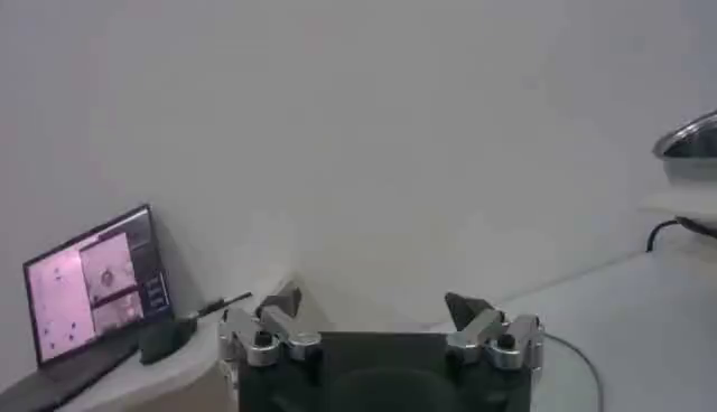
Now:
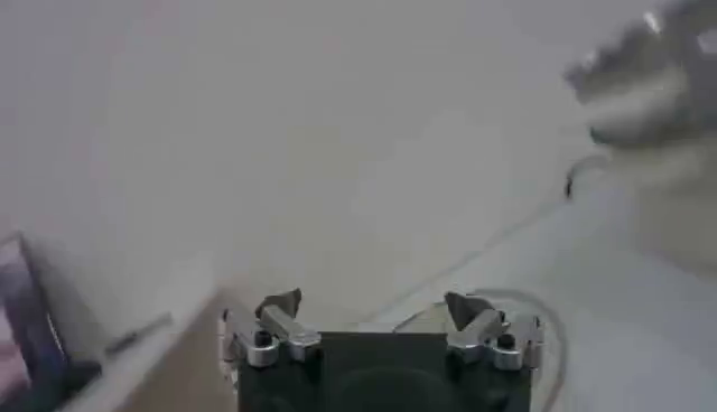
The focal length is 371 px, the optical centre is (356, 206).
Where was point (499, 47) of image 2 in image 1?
[599, 86]
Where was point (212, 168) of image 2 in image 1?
[302, 171]
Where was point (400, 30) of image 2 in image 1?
[496, 61]
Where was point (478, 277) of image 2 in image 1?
[536, 313]
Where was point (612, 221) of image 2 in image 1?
[695, 288]
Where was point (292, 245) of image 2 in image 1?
[363, 250]
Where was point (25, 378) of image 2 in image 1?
[142, 319]
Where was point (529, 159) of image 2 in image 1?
[613, 204]
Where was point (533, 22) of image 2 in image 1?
[644, 63]
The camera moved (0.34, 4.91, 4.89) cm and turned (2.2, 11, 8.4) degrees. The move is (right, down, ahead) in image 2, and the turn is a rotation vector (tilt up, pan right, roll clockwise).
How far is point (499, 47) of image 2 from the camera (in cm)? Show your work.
In image 1: (599, 86)
Lens distortion: small
Corrected for the turn = (599, 86) rotated by (-2.2, -11, -8.4) degrees = (489, 86)
Shift in y = 86 - 47 = 39 px
Pixels from centre = 86 - 206 = -120 px
Depth = (focal length × move down - pixels from centre × move ahead) / shift = (371 × 4.91 - (-120) × 4.89) / 39 = (1821.61 - (-586.8)) / 39 = 2408.41 / 39 = 61.8 cm
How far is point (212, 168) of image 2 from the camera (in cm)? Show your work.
In image 1: (302, 171)
Lens distortion: small
Corrected for the turn = (302, 171) rotated by (-2.2, -11, -8.4) degrees = (223, 198)
Shift in y = 198 - 168 = 30 px
Pixels from centre = 198 - 206 = -8 px
Depth = (focal length × move down - pixels from centre × move ahead) / shift = (371 × 4.91 - (-8) × 4.89) / 30 = (1821.61 - (-39.12)) / 30 = 1860.73 / 30 = 62.0 cm
